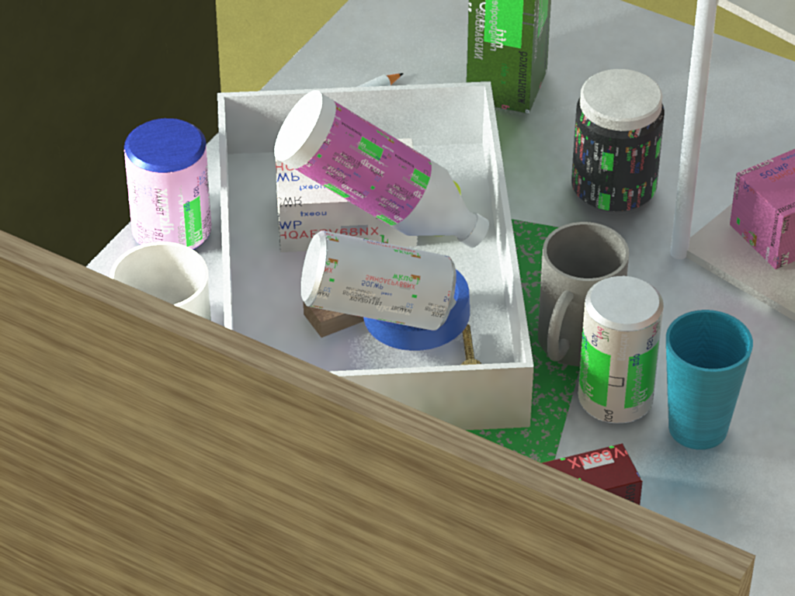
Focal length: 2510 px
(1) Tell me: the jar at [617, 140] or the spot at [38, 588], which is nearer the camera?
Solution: The spot at [38, 588]
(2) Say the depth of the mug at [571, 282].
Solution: Around 7.1 ft
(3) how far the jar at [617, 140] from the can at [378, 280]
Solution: Around 1.0 ft
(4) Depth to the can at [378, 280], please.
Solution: Around 7.0 ft
